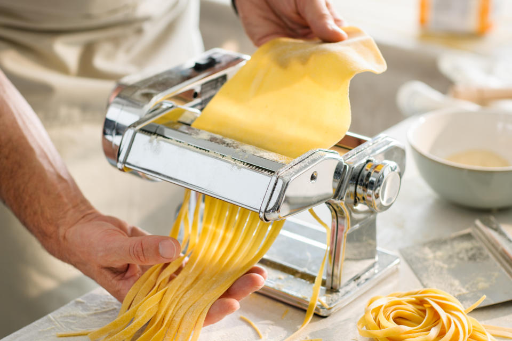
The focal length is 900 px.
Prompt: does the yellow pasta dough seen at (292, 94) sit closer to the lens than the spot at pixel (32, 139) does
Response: Yep

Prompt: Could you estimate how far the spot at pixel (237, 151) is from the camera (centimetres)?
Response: The spot at pixel (237, 151) is at a depth of 65.2 cm.

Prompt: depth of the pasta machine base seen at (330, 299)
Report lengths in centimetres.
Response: In camera coordinates, the pasta machine base seen at (330, 299) has a depth of 70.9 cm.

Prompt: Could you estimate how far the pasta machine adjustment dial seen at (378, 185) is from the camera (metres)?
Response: Measured from the camera, the pasta machine adjustment dial seen at (378, 185) is 0.670 m away.

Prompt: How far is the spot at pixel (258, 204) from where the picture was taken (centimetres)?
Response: In this image, the depth of the spot at pixel (258, 204) is roughly 62.2 cm.

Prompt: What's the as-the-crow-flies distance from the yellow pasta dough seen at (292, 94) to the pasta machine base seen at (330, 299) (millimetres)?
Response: Straight-line distance, the yellow pasta dough seen at (292, 94) to the pasta machine base seen at (330, 299): 164 mm.

